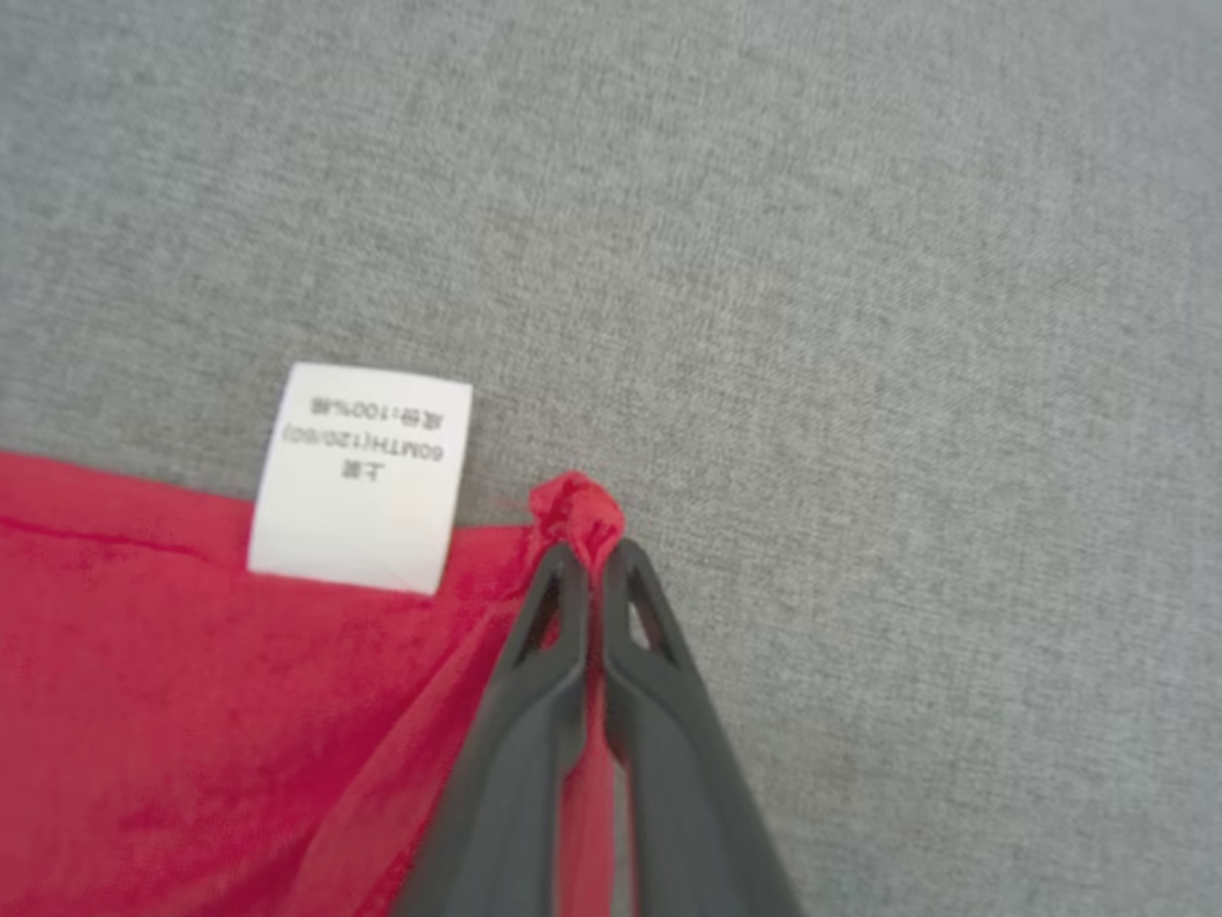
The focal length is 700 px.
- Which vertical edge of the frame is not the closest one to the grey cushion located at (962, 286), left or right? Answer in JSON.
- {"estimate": "left"}
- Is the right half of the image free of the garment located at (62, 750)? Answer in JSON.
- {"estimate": "yes"}
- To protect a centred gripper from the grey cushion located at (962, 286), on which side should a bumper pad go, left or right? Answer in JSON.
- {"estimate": "right"}
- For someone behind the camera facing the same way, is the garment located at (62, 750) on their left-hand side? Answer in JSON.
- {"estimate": "yes"}
